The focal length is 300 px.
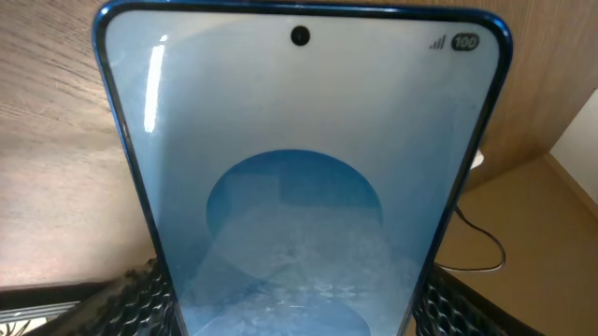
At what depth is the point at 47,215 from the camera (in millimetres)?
247

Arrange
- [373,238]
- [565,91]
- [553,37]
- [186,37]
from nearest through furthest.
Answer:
[186,37]
[373,238]
[553,37]
[565,91]

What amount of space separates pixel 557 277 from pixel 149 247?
85.2 cm

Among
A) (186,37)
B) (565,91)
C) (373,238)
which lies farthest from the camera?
(565,91)

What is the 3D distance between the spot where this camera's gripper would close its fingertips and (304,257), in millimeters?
18

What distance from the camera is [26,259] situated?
298 millimetres

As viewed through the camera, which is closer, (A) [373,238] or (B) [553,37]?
(A) [373,238]

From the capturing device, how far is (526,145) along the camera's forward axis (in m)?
0.613

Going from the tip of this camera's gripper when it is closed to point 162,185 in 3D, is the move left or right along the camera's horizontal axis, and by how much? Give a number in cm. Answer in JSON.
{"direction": "left", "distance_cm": 3.1}

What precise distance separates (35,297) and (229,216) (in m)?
0.453

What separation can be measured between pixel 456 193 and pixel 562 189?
90.3cm

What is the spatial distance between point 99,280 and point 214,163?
1.506ft

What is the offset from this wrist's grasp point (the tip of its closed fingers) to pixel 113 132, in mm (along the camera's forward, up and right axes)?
(100, 57, -119)

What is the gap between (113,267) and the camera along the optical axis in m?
0.394

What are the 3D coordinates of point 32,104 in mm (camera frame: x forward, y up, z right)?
(158, 34, -141)

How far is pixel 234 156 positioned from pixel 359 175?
0.092 feet

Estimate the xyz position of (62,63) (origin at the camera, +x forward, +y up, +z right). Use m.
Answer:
(0.146, 0.051, -0.115)

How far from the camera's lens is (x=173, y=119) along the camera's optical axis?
62 mm

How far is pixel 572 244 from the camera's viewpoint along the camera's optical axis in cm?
69.6

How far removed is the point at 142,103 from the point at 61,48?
4.73 inches

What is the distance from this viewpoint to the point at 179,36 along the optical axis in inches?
2.15

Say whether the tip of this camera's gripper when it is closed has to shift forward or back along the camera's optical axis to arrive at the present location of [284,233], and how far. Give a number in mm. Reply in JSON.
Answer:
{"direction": "back", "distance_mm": 19}

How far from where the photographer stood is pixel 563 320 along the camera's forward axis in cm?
66.2

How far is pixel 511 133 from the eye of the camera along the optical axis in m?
0.506

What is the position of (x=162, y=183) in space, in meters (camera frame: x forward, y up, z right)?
(0.070, -0.003, -0.032)

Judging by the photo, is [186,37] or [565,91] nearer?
[186,37]
